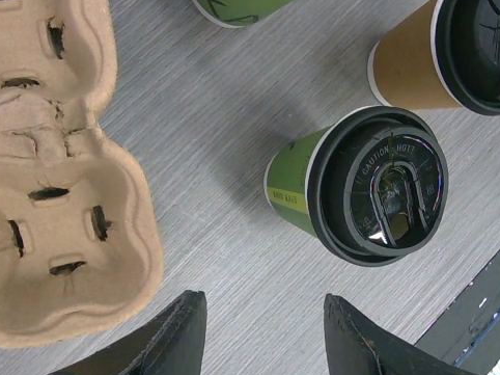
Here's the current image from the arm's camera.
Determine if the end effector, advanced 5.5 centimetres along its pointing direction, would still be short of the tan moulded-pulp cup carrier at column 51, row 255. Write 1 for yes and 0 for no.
1
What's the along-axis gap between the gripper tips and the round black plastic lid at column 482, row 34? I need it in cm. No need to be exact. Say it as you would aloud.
sixteen centimetres
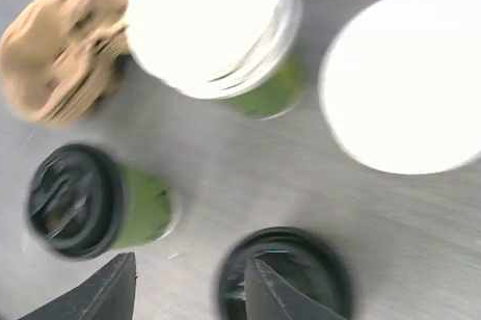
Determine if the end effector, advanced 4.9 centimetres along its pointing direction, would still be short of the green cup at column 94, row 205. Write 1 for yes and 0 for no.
1
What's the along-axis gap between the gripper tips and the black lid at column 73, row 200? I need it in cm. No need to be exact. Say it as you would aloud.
eleven centimetres
